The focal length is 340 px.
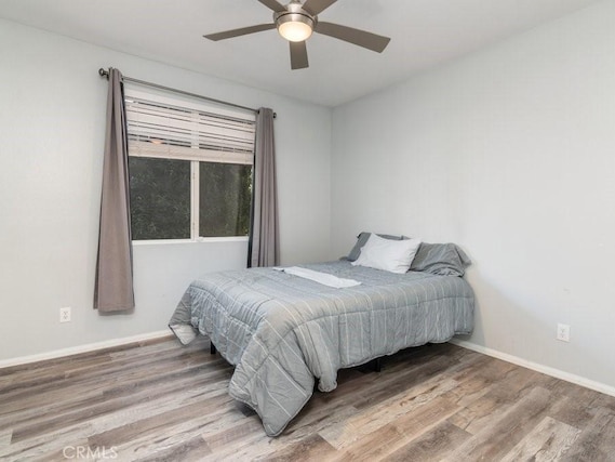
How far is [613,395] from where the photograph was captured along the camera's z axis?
2.16m

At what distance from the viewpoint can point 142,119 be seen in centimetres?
315

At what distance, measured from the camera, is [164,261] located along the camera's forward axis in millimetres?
3328

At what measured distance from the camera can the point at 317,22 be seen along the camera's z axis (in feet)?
6.41

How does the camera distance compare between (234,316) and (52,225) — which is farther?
(52,225)

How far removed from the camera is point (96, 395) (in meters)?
2.23

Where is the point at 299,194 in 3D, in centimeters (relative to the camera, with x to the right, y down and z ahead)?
(-9, -45, 420)

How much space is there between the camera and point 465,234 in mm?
3035

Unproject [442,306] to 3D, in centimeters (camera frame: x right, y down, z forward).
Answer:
(106, 59, 265)

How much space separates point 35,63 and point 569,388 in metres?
4.56

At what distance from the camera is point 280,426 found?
1.76m

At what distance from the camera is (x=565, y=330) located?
2406 mm

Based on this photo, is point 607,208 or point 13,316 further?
point 13,316

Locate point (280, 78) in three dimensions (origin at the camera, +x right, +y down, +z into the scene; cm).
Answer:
(-27, -155, 351)

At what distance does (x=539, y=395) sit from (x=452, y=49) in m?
2.70

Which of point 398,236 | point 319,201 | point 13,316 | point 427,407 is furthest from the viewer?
point 319,201

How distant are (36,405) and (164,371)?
73 centimetres

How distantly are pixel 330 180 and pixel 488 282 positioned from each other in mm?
2324

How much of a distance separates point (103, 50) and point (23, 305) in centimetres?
217

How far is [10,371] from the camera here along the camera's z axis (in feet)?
8.47

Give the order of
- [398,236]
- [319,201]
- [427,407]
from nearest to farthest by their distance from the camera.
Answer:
[427,407] → [398,236] → [319,201]

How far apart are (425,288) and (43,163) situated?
3.12 metres
